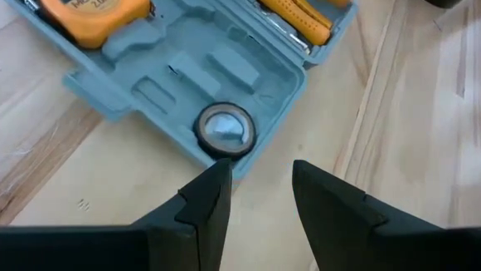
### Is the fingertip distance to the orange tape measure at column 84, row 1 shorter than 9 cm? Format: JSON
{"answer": false}

